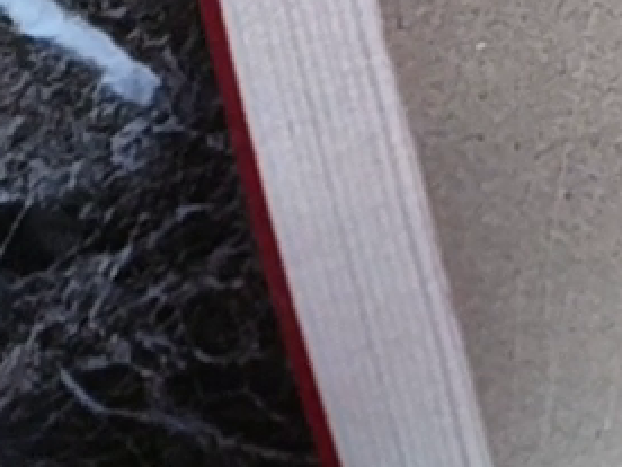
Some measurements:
The z-distance from the camera to the spot at pixel [143, 325] is 8.9cm.
The z-distance from the camera to the spot at pixel [598, 391] is 9.7cm.
The z-distance from the camera to the spot at pixel [433, 64] is 9.4cm.
The z-distance from the camera to the spot at pixel [505, 68] is 9.5cm.
The z-distance from the camera to the spot at pixel [532, 427] is 9.6cm.
The z-distance from the camera to the spot at pixel [400, 208] is 8.6cm.
